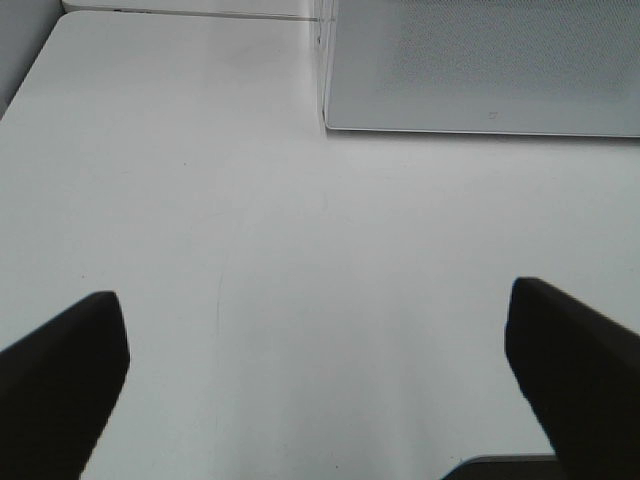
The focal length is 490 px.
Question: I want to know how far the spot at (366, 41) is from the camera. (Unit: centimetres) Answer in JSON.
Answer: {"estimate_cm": 44.9}

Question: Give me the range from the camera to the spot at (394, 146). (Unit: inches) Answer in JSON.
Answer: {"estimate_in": 21.0}

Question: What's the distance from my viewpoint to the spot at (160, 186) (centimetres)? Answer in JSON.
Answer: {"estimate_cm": 47.7}

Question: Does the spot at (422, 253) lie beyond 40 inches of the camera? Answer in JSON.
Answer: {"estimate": false}

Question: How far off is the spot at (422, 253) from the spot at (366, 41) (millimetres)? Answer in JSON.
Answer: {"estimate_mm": 198}

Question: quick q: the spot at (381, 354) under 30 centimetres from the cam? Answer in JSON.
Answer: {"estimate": false}

